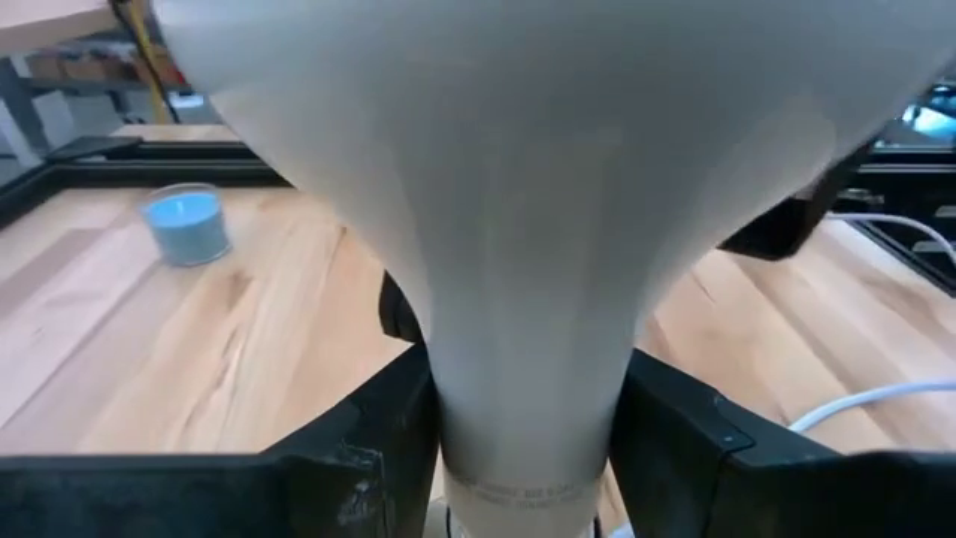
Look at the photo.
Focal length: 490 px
Question: What's the lateral misalignment of the frosted white lightbulb relative to the jaws?
Answer: 0.012 m right

Question: How far does the frosted white lightbulb lie from the point of view of this shot?
Answer: approx. 0.048 m

Question: In the wrist camera's image, what's the vertical gap between the frosted white lightbulb and the gripper's pointing direction?
Answer: 0.056 m up

